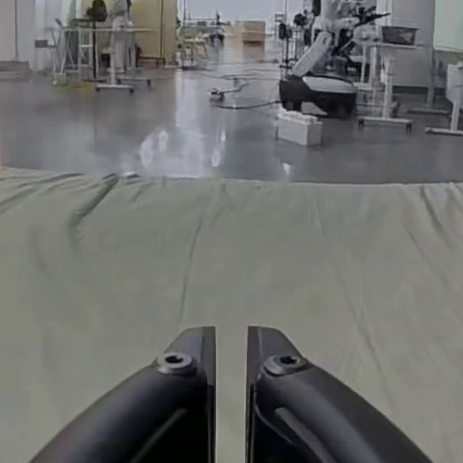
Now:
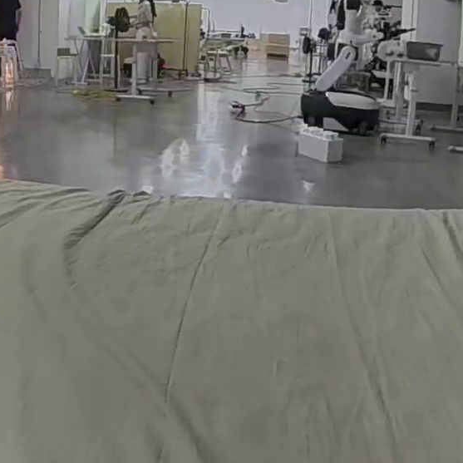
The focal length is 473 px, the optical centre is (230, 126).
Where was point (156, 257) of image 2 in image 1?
[155, 232]
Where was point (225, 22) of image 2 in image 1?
[201, 10]
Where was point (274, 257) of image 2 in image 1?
[264, 229]
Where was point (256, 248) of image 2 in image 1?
[247, 222]
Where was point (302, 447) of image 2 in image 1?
hidden
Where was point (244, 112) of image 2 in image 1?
[223, 99]
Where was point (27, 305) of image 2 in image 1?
[39, 280]
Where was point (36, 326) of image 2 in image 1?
[50, 298]
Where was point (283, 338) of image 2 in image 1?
[277, 299]
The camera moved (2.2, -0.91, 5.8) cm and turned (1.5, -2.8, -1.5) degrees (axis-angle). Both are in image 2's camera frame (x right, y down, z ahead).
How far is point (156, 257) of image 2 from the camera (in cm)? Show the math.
Same point in image 1: (155, 232)
Lens distortion: small
With the camera's turn undone = (155, 232) rotated by (-1.5, 2.8, 1.5) degrees = (175, 243)
Parallax in x = 175 - 156 = 19 px
Pixels from centre = 175 - 230 = -55 px
Depth = (focal length · move right - pixels from centre · move ahead) / parallax = (473 · 2.2 - (-55) · 5.8) / 19 = (1040.6 - (-319)) / 19 = 1359.6 / 19 = 71.6 cm
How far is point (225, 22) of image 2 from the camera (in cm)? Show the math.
Same point in image 1: (201, 10)
Lens distortion: small
With the camera's turn undone = (201, 10) rotated by (-1.5, 2.8, 1.5) degrees = (227, 23)
Parallax in x = 227 - 225 = 2 px, too small to triangulate
Estimated depth ≈ 722.8 cm
